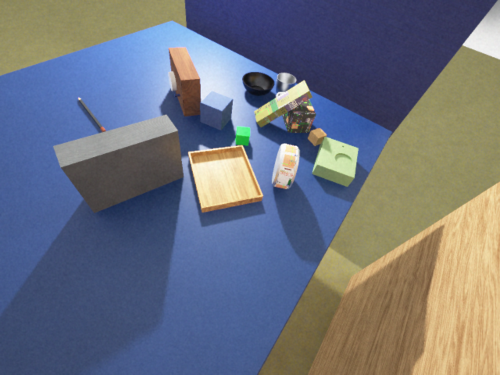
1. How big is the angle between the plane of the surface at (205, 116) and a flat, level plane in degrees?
90 deg.
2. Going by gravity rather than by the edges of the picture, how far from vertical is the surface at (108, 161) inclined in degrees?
0 deg.
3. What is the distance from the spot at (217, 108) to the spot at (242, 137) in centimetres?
8 centimeters.
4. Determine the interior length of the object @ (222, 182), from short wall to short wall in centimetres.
13 centimeters.
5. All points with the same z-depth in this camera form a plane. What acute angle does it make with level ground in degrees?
37 deg.
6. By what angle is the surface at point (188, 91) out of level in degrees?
90 deg.
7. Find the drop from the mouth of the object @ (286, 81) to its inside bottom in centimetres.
4 centimeters.
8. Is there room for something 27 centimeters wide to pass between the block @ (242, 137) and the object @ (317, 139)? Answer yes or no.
No.
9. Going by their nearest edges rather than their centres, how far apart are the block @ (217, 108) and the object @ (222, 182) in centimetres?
7 centimeters.
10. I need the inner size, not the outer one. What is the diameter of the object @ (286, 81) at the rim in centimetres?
5 centimeters.
